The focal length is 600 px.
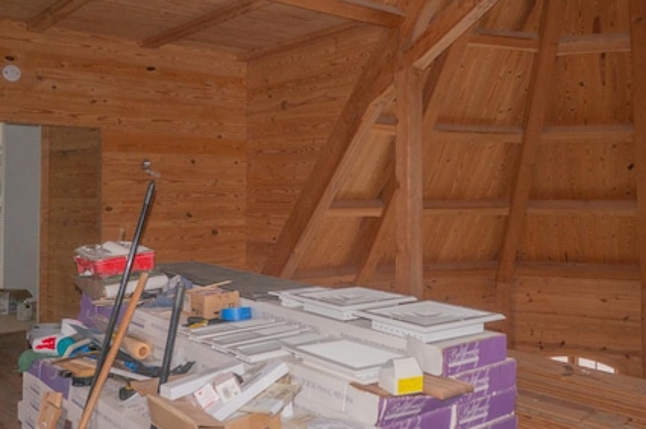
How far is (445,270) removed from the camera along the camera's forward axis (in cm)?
683

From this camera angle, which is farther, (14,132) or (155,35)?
(14,132)

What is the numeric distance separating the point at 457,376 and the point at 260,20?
3.44 metres

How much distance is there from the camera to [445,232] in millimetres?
6652

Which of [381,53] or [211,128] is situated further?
[211,128]

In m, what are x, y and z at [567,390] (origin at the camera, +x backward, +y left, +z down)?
(-3.90, -1.61, 1.16)

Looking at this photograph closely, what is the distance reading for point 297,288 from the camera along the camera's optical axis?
322cm

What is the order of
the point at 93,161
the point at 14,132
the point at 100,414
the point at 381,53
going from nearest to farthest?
the point at 100,414 < the point at 381,53 < the point at 93,161 < the point at 14,132

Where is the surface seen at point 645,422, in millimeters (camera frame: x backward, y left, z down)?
(-3366, -1843, 1187)

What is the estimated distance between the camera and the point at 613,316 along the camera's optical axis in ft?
21.2

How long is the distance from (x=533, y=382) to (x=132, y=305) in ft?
9.42

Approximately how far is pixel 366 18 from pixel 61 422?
3.12 m

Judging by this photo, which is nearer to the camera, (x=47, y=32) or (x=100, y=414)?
(x=100, y=414)

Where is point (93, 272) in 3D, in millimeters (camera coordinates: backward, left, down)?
(-3268, 1208, 300)

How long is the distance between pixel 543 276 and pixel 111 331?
562cm

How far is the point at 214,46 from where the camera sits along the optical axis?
5732 millimetres

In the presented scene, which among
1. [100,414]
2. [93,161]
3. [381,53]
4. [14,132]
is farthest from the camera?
[14,132]

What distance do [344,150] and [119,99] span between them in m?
2.21

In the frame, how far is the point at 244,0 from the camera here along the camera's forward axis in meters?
4.18

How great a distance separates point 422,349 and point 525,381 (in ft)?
7.47

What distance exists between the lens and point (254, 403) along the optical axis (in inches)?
76.0

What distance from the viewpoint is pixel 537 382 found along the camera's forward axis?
4.07 metres

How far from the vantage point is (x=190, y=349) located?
104 inches
